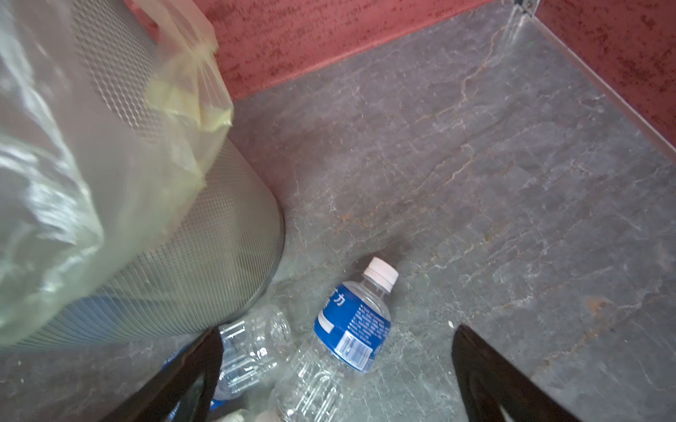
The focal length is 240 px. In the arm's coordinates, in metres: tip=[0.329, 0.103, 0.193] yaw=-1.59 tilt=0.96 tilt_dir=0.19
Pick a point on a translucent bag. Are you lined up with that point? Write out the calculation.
Translucent bag: at (102, 183)
Going straight down, the gripper lands at: (373, 335)
Error right in the image ≈ -0.072 m
Error up in the image ≈ 0.049 m
Image right, in the arm's axes = (cos(yaw), sin(yaw)) = (cos(-1.59), sin(-1.59)) = (-0.019, -1.000)
Image up, in the arm's axes = (-sin(yaw), cos(yaw)) = (1.000, -0.019)
Move = error right × image right + error up × image up = -0.072 × (-0.019, -1.000) + 0.049 × (1.000, -0.019) = (0.050, 0.071) m
Target = tip + move = (0.329, 0.103) + (0.050, 0.071) = (0.379, 0.174) m
Distance to move = √(0.050² + 0.071²) = 0.087 m
Lined up (within 0.02 m)? 0.087 ≥ 0.02, so no
